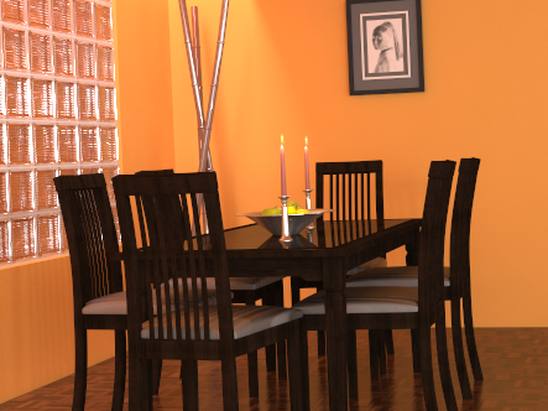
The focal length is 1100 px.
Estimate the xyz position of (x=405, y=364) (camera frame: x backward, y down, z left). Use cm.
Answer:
(-428, 62, -51)

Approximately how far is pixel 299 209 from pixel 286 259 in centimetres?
52

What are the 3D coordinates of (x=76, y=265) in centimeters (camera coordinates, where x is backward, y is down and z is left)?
(-342, 18, 60)

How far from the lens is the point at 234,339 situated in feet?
9.21

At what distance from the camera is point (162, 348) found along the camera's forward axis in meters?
2.84

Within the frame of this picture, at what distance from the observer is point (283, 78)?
530cm

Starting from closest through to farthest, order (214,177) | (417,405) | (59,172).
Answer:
(214,177) < (417,405) < (59,172)

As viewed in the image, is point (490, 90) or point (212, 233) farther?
point (490, 90)

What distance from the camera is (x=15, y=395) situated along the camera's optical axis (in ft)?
13.4

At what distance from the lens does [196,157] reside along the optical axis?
17.9 ft

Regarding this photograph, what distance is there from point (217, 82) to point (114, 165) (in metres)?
0.61

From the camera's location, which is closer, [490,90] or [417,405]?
[417,405]

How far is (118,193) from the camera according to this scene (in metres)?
2.82

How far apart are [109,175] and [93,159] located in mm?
168

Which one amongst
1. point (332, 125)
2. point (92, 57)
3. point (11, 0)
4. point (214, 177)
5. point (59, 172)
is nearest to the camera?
point (214, 177)

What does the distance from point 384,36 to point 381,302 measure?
2280 mm

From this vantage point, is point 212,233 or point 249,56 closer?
point 212,233

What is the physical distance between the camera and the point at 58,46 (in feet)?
14.7

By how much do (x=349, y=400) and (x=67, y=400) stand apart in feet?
3.34

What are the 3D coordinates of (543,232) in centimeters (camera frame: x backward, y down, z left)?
(-496, 12, -124)

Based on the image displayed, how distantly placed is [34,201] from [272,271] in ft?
4.94

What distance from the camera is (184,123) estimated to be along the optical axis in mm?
5471

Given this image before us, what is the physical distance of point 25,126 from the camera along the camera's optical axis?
13.8ft
